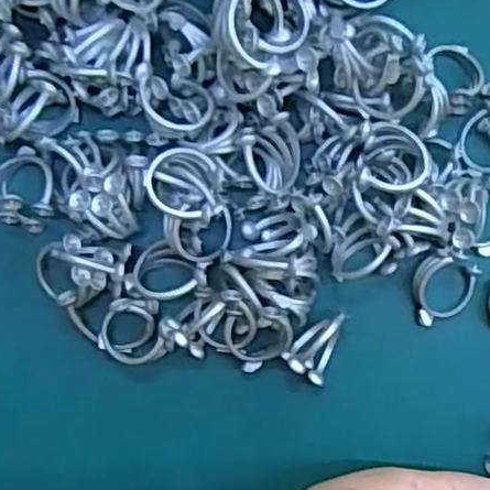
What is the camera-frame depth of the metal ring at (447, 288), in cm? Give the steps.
Edge pixels: (429, 255), (429, 327)
Physical size across the view ≈ 2.4 cm
Size in the image = 327 - 255 = 72 px
Focal length ≈ 750 px
Depth = focal length × physical size / size in the image = 750 × 2.4 / 72 = 25.0 cm
